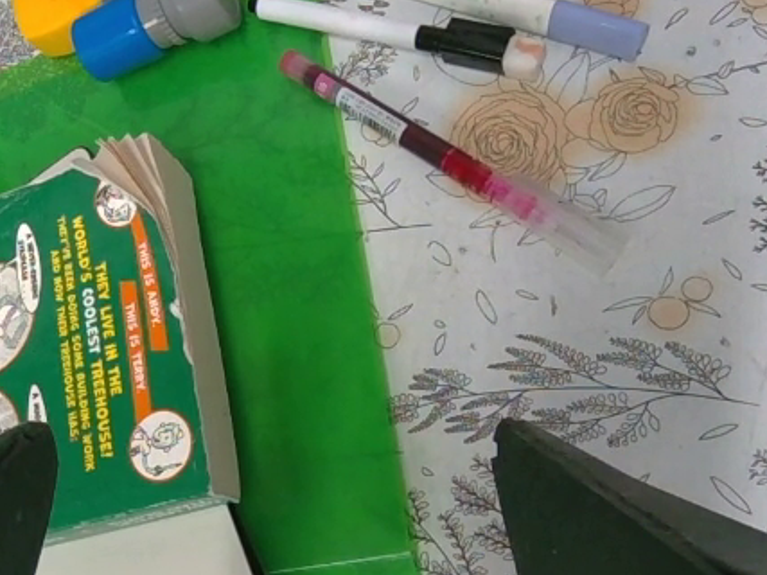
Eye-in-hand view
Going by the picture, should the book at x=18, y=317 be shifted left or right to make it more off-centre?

Left

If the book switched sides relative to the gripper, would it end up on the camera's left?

No

